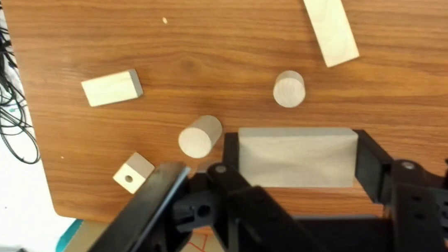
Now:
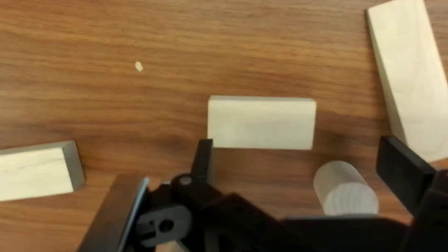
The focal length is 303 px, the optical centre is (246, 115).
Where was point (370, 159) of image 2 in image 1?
[308, 68]
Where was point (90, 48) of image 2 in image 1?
[137, 12]
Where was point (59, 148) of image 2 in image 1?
[127, 72]
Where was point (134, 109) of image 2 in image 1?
[165, 47]
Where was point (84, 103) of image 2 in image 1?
[137, 46]
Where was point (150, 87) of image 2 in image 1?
[172, 33]
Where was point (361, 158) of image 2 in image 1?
[302, 67]
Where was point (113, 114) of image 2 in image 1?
[153, 51]
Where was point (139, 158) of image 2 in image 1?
[171, 77]
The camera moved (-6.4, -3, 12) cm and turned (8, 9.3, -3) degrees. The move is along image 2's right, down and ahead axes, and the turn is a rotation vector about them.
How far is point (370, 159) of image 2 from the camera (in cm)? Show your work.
Same point in image 1: (308, 68)
Lens distortion: small
Corrected for the turn = (308, 68) rotated by (-8, -9.3, 3) degrees = (259, 113)
Shift in x = 259 - 370 = -111 px
Pixels from centre = 259 - 246 = 13 px
Depth = (focal length * move right - pixels from centre * move ahead) / shift = (303 * (-6.4) - 13 * 12) / (-111) = (-1939.2 - 156) / (-111) = -2095.2 / (-111) = 18.9 cm
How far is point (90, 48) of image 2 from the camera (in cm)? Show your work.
Same point in image 1: (137, 12)
Lens distortion: small
Corrected for the turn = (137, 12) rotated by (-8, -9.3, 3) degrees = (88, 45)
Shift in y = 45 - 48 = -3 px, too small to triangulate
Estimated depth ~ 18.0 cm
